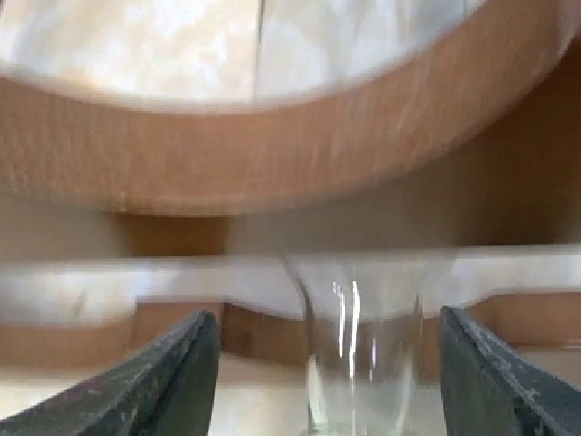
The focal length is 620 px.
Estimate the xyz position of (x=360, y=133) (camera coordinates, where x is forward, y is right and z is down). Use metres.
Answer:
(0.069, 0.008, -0.009)

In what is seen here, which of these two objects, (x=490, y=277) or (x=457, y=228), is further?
(x=490, y=277)

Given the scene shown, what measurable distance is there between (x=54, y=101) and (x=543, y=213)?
0.195 feet

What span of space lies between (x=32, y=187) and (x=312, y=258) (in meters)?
0.036

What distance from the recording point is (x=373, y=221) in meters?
0.072

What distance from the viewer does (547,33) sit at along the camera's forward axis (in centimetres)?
5.0

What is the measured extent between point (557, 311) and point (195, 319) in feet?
0.278

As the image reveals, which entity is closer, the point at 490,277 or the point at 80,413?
the point at 80,413

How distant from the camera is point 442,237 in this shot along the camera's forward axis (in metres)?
0.074

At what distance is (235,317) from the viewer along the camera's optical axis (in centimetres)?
16.7

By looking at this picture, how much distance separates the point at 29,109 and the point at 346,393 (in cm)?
10.5

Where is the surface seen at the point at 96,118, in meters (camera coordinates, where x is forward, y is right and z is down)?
(0.079, -0.024, -0.012)

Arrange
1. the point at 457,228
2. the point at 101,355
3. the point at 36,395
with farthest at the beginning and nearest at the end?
1. the point at 36,395
2. the point at 101,355
3. the point at 457,228

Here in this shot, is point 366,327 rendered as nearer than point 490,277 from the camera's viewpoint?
Yes

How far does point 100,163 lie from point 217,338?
7.5 cm

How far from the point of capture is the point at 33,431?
0.079 metres

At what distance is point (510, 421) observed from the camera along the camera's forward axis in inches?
3.31

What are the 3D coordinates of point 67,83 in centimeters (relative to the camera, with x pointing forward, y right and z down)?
(27.2, -9.4, -5.7)

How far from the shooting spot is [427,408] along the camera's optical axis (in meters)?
0.180

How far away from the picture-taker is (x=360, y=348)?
15.2cm

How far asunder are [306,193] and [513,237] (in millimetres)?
26

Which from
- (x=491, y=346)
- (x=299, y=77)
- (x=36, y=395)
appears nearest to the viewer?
(x=491, y=346)

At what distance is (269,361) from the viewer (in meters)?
0.166
